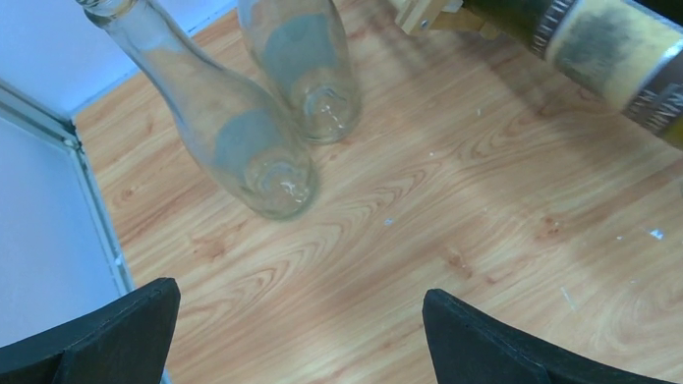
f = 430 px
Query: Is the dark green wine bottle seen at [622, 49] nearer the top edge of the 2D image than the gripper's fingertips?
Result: yes
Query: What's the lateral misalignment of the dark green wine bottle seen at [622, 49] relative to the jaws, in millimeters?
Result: 180 right
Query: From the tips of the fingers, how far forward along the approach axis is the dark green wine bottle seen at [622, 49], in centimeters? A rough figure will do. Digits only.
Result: 16
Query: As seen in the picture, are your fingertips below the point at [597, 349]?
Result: no
